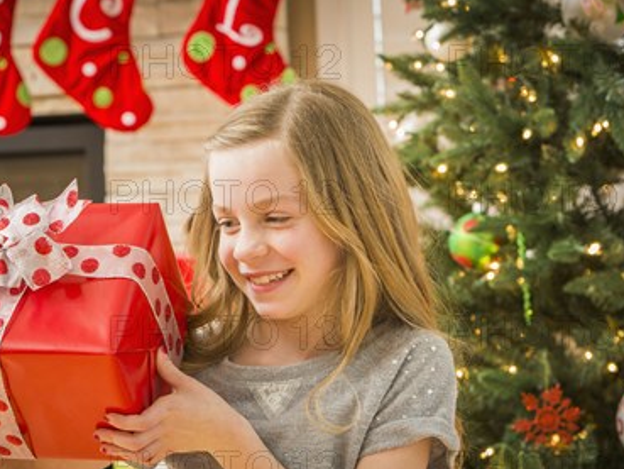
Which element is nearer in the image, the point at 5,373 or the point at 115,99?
the point at 5,373

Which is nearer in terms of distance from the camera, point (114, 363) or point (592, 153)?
point (114, 363)

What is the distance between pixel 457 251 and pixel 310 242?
45.0 inches

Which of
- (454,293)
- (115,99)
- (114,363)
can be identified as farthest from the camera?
(115,99)

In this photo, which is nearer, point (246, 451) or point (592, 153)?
point (246, 451)

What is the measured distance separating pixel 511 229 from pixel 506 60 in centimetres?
36

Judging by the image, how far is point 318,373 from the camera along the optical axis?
1196 millimetres

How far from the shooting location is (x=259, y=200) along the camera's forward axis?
116 centimetres

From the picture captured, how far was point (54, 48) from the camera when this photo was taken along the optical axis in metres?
2.65

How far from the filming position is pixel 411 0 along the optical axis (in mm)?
2454

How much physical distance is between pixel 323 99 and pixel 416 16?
6.41 feet

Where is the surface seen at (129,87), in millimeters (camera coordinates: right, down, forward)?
(-440, -355, 2701)

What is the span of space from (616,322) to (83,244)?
1410 millimetres

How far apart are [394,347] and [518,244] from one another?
1.08 metres

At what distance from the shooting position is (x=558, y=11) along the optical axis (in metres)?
2.29

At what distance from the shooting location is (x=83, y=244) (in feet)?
3.71

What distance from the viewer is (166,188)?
3.09 meters

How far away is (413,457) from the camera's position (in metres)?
1.13

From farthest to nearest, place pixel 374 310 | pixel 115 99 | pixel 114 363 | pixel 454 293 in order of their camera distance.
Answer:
pixel 115 99 > pixel 454 293 > pixel 374 310 > pixel 114 363

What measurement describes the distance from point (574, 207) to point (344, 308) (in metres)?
1.14

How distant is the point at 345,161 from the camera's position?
1.22 metres

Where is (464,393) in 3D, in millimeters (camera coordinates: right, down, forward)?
(299, 312, 2218)

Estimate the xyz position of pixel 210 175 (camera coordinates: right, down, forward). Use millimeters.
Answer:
(-110, -64, 1213)
